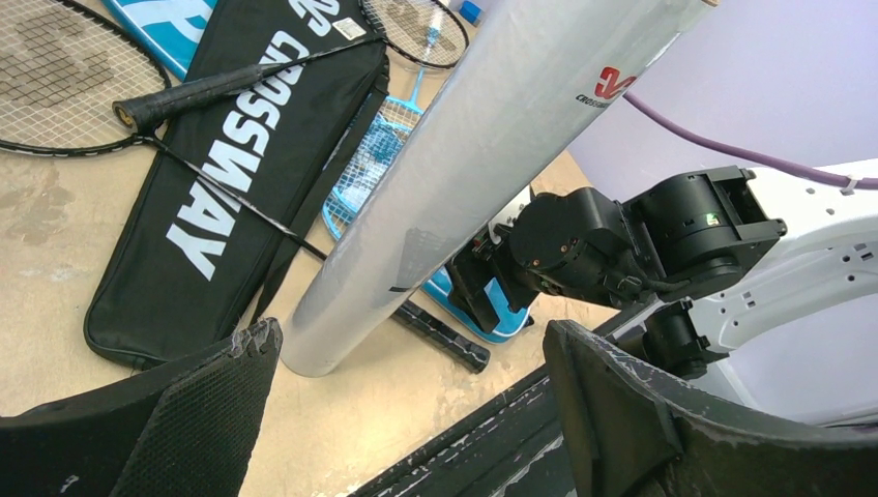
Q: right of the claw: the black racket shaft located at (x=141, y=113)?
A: Nope.
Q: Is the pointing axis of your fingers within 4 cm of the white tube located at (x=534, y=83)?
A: Nope.
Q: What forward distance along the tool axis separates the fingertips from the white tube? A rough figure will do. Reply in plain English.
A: Close to 8 cm.
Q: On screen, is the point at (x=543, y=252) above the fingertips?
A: Yep.
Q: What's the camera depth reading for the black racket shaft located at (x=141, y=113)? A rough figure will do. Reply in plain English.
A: Roughly 41 cm from the viewpoint.
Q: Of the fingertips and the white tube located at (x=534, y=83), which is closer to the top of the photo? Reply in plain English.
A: The white tube located at (x=534, y=83) is closer to the top edge than the fingertips.
